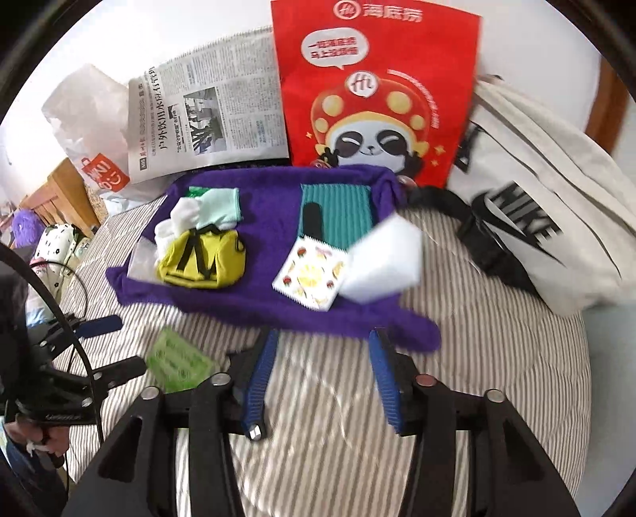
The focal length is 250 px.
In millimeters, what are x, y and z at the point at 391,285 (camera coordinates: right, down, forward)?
(54, 12, 188)

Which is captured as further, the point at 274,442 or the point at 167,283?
the point at 167,283

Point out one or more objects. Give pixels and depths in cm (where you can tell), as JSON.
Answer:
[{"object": "striped bed cover", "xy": [497, 358], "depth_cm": 19.5}, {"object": "white sponge block", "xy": [383, 261], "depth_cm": 17.6}, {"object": "newspaper", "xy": [206, 119], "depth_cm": 27.9}, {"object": "red panda bag", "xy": [378, 91], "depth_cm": 22.0}, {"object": "white Nike bag", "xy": [549, 222]}, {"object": "patterned square packet", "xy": [310, 276], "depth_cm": 23.9}]

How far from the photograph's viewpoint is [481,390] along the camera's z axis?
18.0 centimetres

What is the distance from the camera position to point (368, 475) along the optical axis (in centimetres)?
15.1

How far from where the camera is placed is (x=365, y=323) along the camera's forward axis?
19.9 cm

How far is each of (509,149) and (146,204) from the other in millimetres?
595

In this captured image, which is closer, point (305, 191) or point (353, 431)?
point (353, 431)

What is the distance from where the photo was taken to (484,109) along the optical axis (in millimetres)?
195

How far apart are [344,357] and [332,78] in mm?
303

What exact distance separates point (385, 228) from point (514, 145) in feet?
0.665

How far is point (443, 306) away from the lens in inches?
9.28

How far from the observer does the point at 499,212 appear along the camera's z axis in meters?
0.230

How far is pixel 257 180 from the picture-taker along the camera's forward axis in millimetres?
333

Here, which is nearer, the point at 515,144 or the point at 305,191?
the point at 515,144

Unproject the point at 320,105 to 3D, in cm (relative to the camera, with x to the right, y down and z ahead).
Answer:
(-0.3, -20.2, 25.2)

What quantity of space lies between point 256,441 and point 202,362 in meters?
0.088

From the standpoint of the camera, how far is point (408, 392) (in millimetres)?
70
